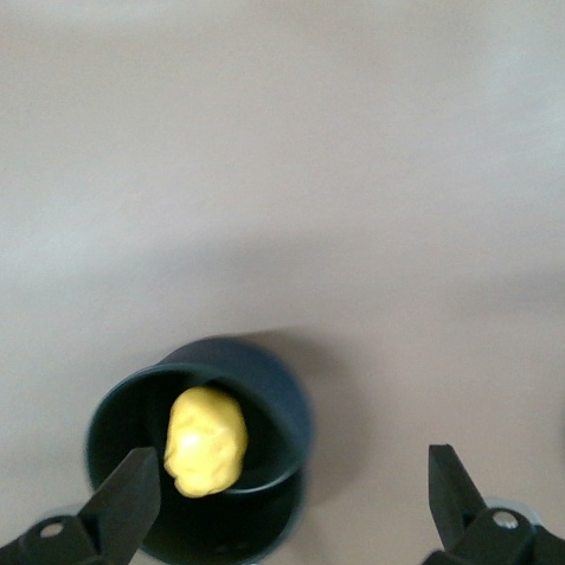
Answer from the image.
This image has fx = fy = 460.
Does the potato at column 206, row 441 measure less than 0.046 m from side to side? No.
